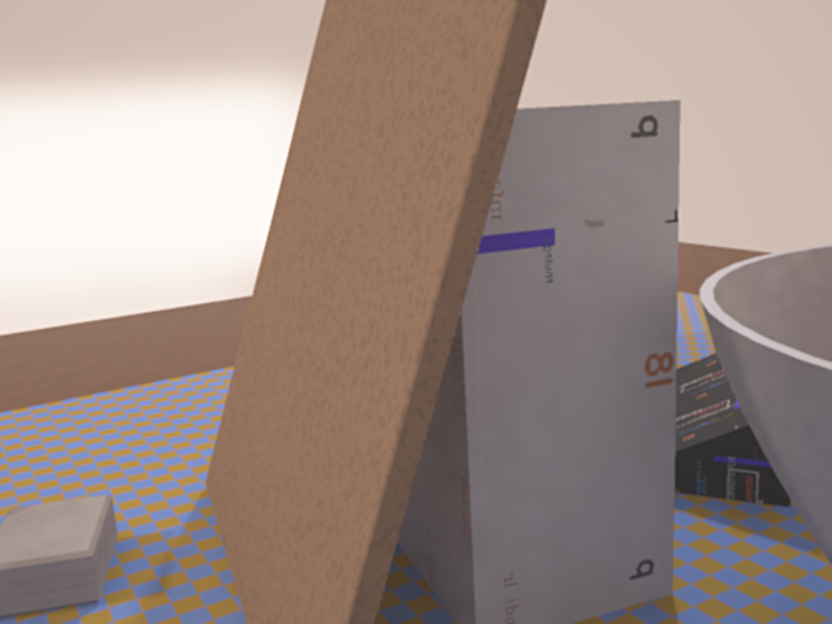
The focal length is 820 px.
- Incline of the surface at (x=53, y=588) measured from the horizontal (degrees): 90°
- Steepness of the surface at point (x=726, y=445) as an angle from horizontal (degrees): 90°
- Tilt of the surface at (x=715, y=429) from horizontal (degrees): 27°
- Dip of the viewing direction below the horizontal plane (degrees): 13°
